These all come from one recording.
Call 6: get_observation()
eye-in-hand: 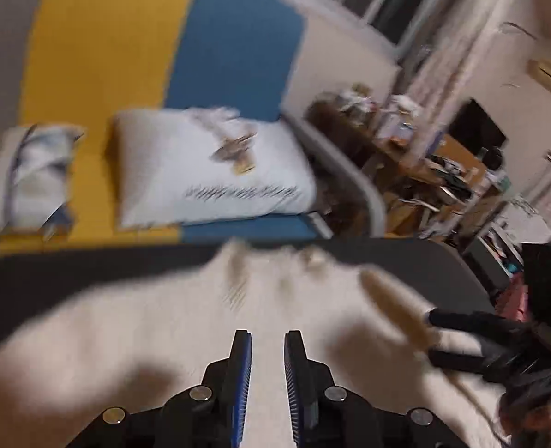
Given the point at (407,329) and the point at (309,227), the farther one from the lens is the point at (309,227).
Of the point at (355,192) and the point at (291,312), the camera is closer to the point at (291,312).
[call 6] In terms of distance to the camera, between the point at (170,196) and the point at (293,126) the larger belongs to the point at (293,126).
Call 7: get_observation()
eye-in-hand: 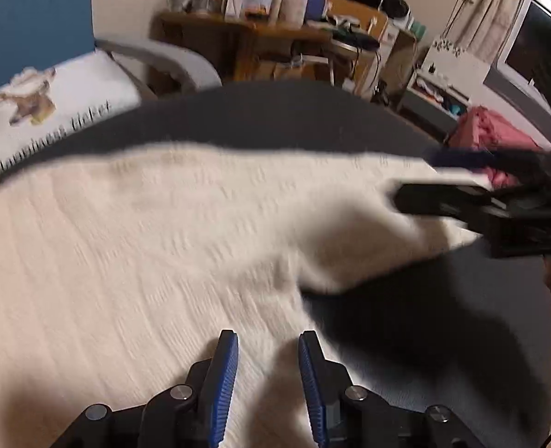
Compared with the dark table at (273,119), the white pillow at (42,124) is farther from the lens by 84 millimetres.
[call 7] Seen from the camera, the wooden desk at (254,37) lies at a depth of 768 millimetres.
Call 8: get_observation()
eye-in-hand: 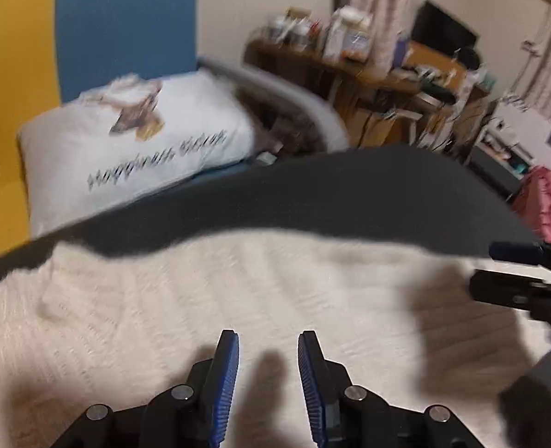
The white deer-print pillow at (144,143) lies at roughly 475 millimetres from the camera.
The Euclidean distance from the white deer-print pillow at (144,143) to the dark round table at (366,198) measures 404 millimetres.
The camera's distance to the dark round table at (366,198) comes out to 285 millimetres.
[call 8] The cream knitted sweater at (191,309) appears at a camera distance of 144 millimetres.
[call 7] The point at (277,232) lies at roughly 178 millimetres from the camera.
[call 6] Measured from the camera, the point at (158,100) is 611 millimetres away.
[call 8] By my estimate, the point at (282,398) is 117 millimetres from the camera.
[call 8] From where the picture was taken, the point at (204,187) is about 250 millimetres away.
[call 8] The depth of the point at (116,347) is 118 millimetres.
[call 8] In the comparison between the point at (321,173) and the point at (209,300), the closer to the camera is the point at (209,300).
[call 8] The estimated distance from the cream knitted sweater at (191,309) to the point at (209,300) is 12 millimetres.
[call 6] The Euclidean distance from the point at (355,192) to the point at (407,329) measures 421 millimetres.
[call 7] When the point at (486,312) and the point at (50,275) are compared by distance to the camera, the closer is the point at (50,275).
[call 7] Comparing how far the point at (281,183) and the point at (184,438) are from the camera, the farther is the point at (281,183).
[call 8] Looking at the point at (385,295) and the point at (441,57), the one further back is the point at (441,57).
